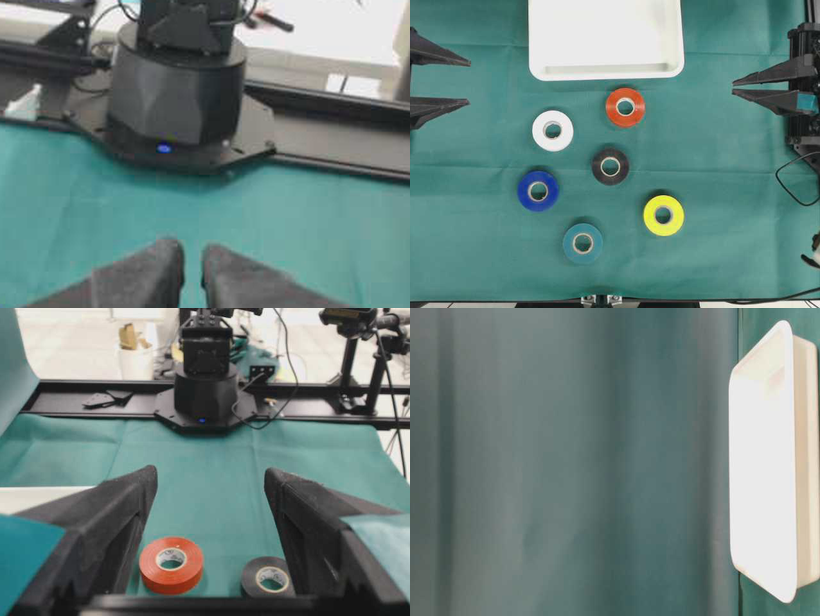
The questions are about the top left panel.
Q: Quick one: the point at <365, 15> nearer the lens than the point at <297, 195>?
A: no
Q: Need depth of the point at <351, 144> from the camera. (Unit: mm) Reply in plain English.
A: Relative to the camera, the point at <351, 144> sits at a depth of 913 mm.
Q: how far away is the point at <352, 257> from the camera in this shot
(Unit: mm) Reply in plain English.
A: The range from the camera to the point at <352, 257> is 716 mm.
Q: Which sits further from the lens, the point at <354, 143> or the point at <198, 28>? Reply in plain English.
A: Out of the point at <198, 28> and the point at <354, 143>, the one further from the camera is the point at <354, 143>.
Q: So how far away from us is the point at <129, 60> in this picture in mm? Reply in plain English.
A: The depth of the point at <129, 60> is 796 mm.
